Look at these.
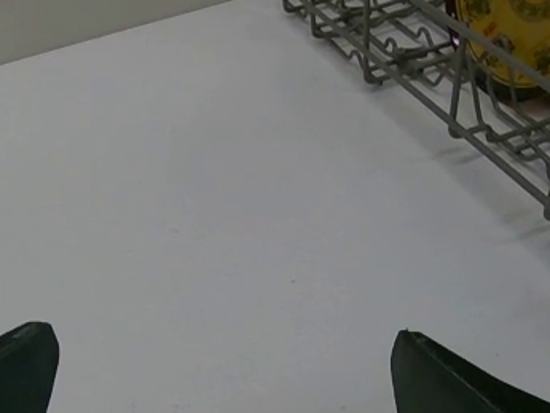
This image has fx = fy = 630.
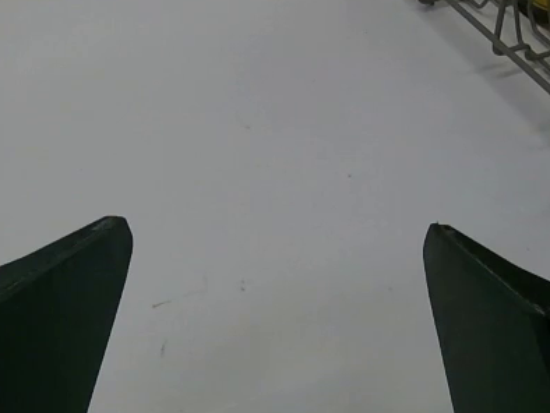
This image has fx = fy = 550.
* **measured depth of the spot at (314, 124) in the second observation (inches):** 14.5
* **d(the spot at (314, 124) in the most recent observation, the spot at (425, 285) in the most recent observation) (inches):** 5.5
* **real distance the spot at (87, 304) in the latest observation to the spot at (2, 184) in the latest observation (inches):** 11.1
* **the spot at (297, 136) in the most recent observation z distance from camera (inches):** 14.3
